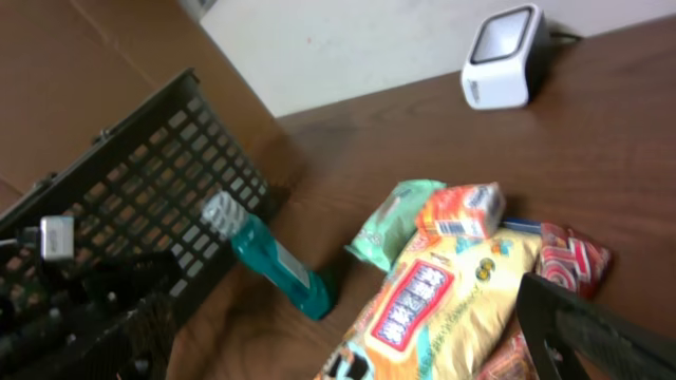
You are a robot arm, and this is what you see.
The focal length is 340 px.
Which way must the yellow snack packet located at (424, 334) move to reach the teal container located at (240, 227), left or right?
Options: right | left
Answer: left
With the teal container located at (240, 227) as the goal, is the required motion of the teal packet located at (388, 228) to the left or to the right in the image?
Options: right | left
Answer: left
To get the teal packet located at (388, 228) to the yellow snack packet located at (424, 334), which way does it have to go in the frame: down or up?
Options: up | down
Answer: down
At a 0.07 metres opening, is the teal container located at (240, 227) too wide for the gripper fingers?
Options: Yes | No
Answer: No
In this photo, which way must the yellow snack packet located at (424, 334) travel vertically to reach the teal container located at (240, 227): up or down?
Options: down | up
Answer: up
